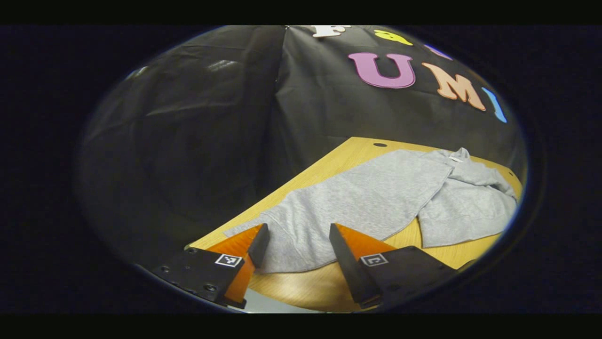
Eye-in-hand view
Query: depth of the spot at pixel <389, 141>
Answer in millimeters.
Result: 597 millimeters
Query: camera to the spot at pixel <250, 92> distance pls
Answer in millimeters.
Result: 489 millimeters
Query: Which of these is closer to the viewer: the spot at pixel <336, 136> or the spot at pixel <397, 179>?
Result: the spot at pixel <397, 179>
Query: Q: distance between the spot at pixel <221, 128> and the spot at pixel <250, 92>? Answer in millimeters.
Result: 211 millimeters
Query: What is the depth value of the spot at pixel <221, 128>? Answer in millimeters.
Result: 428 millimeters
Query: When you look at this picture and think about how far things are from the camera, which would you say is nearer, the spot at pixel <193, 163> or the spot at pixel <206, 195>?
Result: the spot at pixel <193, 163>
